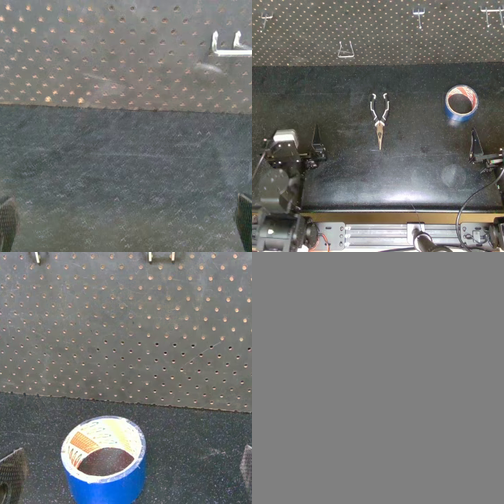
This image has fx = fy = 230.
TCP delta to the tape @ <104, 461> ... 0.040 m to the left, 0.150 m down and 0.129 m forward
